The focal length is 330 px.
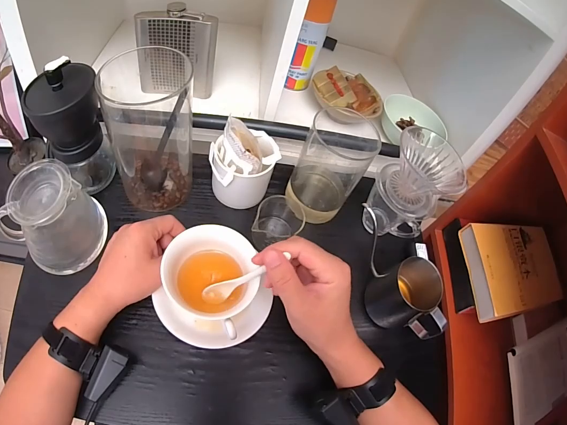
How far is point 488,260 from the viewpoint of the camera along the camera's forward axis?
19.66 inches

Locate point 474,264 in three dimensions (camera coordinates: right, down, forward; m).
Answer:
(0.342, 0.088, 0.512)

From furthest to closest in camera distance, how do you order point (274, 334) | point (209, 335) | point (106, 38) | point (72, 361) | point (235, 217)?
point (106, 38) → point (235, 217) → point (274, 334) → point (209, 335) → point (72, 361)

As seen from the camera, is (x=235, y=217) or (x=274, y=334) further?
(x=235, y=217)

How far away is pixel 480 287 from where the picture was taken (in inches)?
19.23

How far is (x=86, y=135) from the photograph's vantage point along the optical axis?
13.56 inches

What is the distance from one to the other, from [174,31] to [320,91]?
25.8cm

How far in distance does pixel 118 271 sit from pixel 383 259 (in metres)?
0.357

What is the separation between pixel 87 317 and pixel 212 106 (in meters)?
0.379

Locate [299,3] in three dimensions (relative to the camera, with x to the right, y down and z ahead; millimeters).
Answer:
(22, -227, 306)

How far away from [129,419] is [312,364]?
0.755 ft

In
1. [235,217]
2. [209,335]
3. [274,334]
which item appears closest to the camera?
[209,335]

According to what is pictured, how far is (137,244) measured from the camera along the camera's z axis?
1.079 ft

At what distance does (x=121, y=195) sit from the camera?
0.427 metres

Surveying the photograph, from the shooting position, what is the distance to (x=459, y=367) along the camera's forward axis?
489mm

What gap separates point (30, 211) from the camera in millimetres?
295

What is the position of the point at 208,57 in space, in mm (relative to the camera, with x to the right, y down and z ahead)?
(-109, -237, 452)

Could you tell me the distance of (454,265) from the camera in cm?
56.9

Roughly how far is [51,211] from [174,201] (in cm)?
17.6

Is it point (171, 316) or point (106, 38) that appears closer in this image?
point (171, 316)

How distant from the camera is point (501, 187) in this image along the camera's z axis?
0.519m

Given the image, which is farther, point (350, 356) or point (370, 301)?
point (370, 301)

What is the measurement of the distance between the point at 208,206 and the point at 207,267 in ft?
0.423
